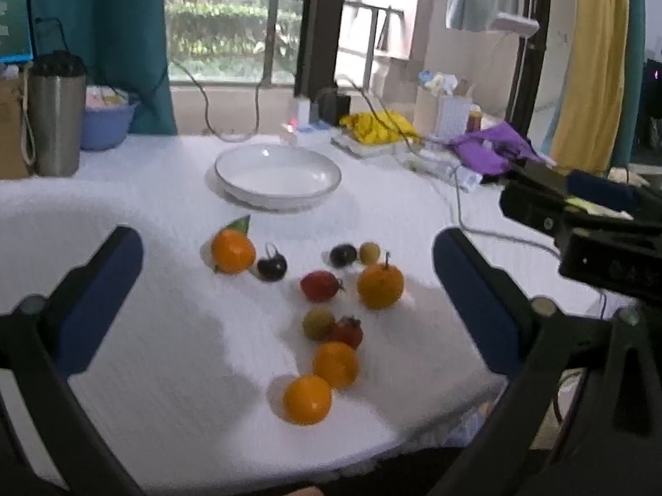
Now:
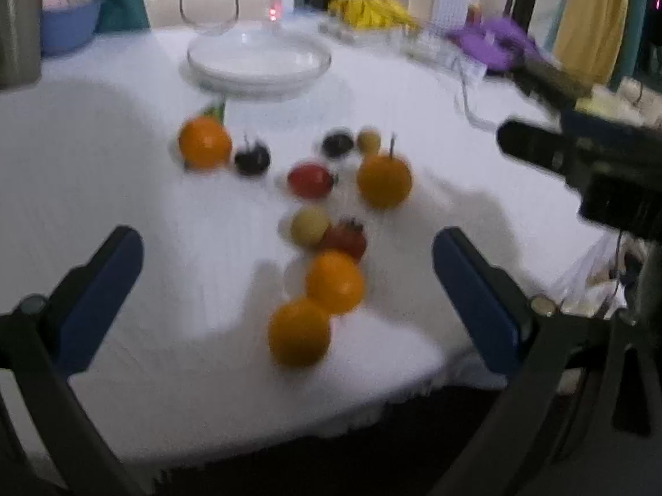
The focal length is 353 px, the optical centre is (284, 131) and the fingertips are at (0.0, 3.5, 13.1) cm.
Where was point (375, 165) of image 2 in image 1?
[373, 273]
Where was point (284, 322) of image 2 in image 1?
[296, 391]
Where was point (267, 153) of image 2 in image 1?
[284, 262]
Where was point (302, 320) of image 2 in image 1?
[308, 389]
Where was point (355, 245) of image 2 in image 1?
[353, 336]
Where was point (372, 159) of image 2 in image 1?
[371, 268]
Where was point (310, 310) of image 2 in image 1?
[315, 382]
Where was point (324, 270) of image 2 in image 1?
[327, 355]
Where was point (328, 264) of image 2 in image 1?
[331, 350]
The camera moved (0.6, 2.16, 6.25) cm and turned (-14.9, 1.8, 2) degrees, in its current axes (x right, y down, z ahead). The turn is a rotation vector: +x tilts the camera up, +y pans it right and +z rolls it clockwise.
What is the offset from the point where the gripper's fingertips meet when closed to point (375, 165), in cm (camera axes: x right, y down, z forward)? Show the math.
Match in image 1: (373, 273)
Lens distortion: too large to triangulate
Depth by eye ≈ 24.7 cm
Right of the camera ≈ 6.6 cm
Down from the camera ≈ 2.5 cm
From the fingertips = (right, down, depth) - fingertips = (6.6, 2.5, 24.7) - (0.0, 3.5, 13.1) = (6.6, -1.0, 11.6) cm
Is that point where the fingertips would close? no
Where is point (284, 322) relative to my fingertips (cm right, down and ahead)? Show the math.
Match in image 1: (296, 391)
Lens distortion: too large to triangulate
Depth by eye ≈ 14.8 cm
Right of the camera ≈ 0.0 cm
Down from the camera ≈ 9.0 cm
From the fingertips = (right, down, depth) - fingertips = (0.0, 9.0, 14.8) - (0.0, 3.5, 13.1) = (0.0, 5.5, 1.7) cm
Is that point where the fingertips would close? no
